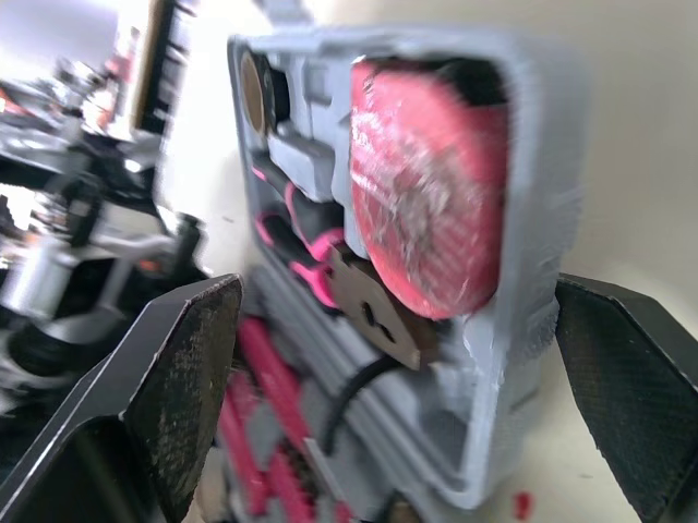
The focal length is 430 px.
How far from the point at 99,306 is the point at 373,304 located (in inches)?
7.15

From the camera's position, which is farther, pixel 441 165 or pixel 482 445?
pixel 482 445

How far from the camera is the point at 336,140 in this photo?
0.147 metres

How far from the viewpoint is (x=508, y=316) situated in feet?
0.276

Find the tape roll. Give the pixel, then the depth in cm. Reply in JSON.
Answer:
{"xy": [254, 94], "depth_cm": 18.9}

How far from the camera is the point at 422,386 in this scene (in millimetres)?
133

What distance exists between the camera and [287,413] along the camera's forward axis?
0.217 metres

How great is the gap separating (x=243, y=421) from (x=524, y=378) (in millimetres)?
202

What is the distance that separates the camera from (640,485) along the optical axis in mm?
66

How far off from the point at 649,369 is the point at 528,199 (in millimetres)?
32

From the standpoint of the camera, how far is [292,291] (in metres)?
0.219

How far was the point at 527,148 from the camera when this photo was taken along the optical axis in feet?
0.234

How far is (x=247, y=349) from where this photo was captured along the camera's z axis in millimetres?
262

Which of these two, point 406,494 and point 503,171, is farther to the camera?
point 406,494

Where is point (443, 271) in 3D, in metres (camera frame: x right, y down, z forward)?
(0.019, 0.002, 0.085)

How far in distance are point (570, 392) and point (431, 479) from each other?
50 millimetres

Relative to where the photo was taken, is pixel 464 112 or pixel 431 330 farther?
pixel 431 330

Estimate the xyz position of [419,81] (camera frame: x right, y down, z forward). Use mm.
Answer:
(14, -35, 82)
